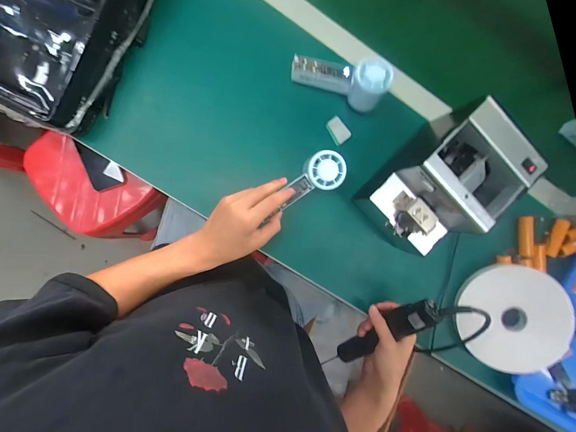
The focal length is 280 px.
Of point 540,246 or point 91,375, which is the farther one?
point 540,246

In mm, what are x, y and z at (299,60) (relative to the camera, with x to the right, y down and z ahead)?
(18, -240, 430)

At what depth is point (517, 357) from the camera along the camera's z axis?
739mm

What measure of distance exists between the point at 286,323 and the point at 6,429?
30.1 cm

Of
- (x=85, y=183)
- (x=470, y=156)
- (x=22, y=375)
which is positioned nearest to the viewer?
(x=22, y=375)

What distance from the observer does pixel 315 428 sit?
27.3 centimetres

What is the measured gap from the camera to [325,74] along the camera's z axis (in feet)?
1.421

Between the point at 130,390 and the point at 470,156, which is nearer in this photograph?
the point at 130,390

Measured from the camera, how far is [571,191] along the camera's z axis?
0.462m

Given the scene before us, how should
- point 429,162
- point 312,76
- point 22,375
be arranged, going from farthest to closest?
point 312,76 > point 429,162 > point 22,375

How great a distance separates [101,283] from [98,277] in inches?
0.42

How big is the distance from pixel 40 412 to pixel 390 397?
43.3 centimetres

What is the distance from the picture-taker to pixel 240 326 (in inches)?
12.98

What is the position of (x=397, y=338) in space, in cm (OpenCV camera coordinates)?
(17.2, 19.2, 43.6)

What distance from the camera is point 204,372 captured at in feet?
0.748

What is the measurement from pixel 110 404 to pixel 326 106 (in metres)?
0.466

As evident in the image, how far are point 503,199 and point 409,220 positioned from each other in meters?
0.115

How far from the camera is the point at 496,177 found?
1.254ft

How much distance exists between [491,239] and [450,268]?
80 mm

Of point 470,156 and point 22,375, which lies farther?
point 470,156

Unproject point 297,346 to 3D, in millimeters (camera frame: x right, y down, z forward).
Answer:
(12, 172, 369)

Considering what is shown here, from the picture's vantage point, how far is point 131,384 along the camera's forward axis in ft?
0.631

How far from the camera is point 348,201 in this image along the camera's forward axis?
0.479 meters
